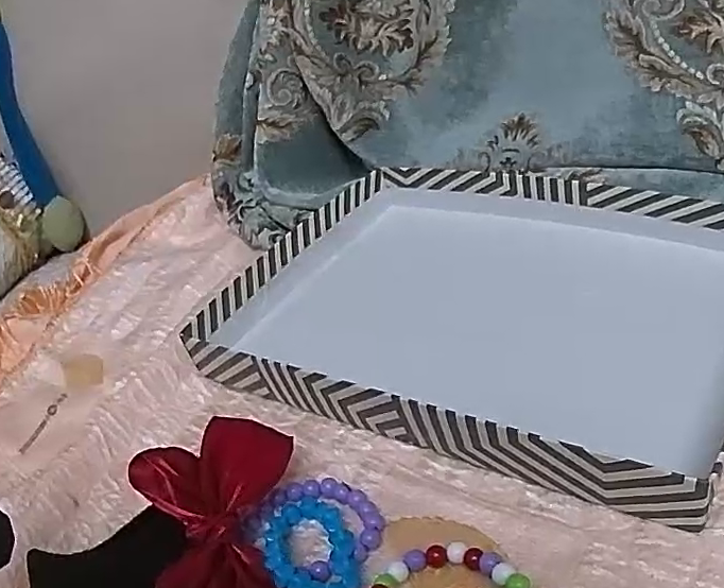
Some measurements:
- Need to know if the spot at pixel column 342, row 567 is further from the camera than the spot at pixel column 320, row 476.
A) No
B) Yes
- A
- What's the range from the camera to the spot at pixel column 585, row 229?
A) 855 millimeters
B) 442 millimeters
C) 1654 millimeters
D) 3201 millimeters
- B
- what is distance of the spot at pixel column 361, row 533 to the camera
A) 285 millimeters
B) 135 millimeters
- A
